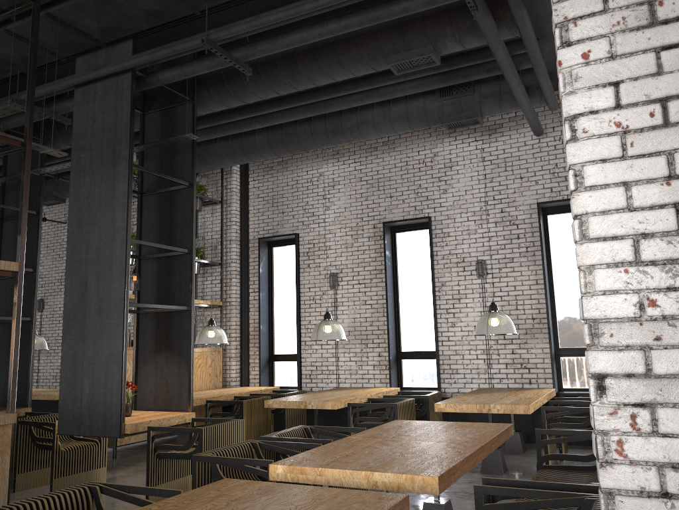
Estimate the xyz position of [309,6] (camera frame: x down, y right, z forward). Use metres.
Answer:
(-1.96, -0.25, 4.90)

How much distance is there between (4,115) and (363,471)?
3.65 m

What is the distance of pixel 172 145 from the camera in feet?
22.7

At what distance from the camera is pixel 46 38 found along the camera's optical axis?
230 inches

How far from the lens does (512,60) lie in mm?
6250

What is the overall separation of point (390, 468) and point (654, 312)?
2.06 m

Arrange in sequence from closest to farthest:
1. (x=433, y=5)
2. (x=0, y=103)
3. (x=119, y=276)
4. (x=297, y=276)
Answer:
(x=433, y=5)
(x=119, y=276)
(x=0, y=103)
(x=297, y=276)

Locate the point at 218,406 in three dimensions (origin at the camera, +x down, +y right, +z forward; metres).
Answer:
(2.21, -1.64, 7.97)

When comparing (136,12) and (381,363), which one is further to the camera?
(381,363)

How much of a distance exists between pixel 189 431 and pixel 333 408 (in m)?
2.10

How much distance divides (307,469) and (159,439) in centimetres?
705

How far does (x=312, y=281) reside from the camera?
1002 centimetres

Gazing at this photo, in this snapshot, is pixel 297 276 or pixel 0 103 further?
pixel 297 276

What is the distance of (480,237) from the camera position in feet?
29.0

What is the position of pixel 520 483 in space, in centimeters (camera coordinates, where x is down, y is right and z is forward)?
(120, 91, 295)

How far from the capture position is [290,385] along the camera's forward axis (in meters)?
10.3

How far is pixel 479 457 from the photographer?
12.1 feet

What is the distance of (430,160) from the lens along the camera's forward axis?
9.38m

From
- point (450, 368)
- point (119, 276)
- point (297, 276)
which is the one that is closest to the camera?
point (119, 276)

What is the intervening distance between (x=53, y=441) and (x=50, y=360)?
751 cm

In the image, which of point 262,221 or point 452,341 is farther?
point 262,221

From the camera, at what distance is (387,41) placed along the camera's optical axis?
5940 millimetres

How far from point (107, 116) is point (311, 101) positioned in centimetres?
262
